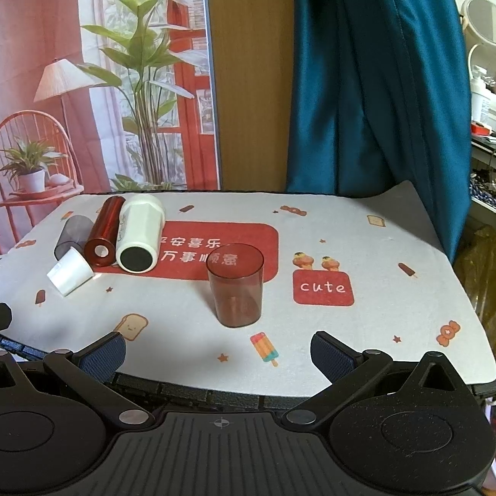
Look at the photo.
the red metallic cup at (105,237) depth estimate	0.473m
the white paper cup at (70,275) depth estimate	0.421m
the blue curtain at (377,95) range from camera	0.395m
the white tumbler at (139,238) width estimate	0.074m
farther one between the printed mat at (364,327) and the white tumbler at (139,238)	the white tumbler
